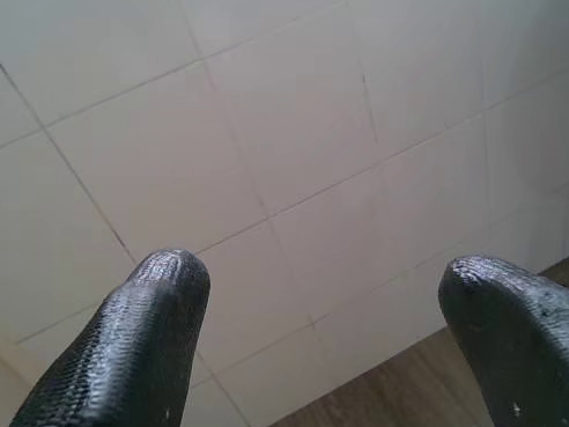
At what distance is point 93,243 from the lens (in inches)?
23.53

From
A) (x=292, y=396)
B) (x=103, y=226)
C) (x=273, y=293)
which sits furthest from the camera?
(x=292, y=396)

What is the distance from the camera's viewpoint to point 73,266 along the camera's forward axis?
1.979 feet

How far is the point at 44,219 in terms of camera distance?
0.563 meters

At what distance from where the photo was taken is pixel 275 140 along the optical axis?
2.027ft

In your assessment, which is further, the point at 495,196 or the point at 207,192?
the point at 495,196

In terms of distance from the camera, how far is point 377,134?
670 mm

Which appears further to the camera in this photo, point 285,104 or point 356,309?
point 356,309

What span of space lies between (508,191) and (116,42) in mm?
678

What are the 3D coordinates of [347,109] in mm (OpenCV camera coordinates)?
(85, -139, 633)

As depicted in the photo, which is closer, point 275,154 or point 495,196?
point 275,154

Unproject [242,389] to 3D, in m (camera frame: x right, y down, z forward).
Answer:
(-0.074, 0.311, 0.832)

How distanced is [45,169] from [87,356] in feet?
1.765

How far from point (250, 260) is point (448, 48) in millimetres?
410

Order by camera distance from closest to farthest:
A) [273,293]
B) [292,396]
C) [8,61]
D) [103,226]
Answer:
1. [8,61]
2. [103,226]
3. [273,293]
4. [292,396]

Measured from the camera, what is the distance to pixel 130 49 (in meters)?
0.510

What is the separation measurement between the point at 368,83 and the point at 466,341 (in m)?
0.572

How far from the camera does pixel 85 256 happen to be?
0.603 meters

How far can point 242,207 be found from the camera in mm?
649

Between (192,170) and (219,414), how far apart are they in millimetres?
481

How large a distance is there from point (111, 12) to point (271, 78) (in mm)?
188

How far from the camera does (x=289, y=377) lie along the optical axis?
86.0 centimetres

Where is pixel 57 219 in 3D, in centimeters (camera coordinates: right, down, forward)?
(-27.0, 0.7, 56.8)
